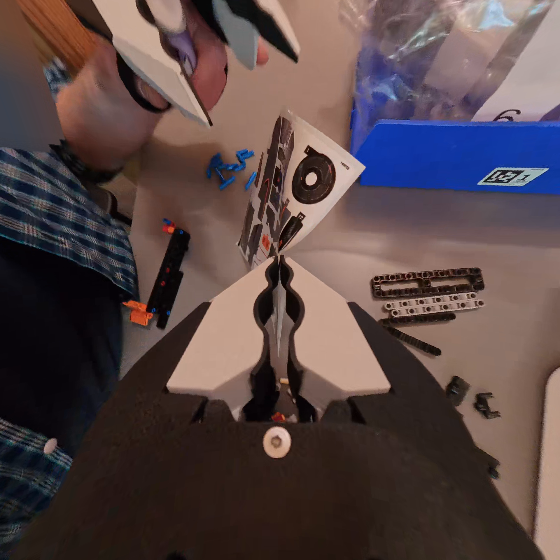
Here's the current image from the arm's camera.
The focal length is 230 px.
What's the depth to the surface at (x=245, y=262)? Tell me briefly.
About 28.2 cm from the camera.
How far would I have to move to get from the surface at (x=245, y=262) to the surface at (x=512, y=455) in a straight line? Answer in a sentence.
I get 31.4 cm.
camera to the surface at (x=512, y=455) longer than camera to the surface at (x=206, y=325)? Answer yes or no.
Yes.
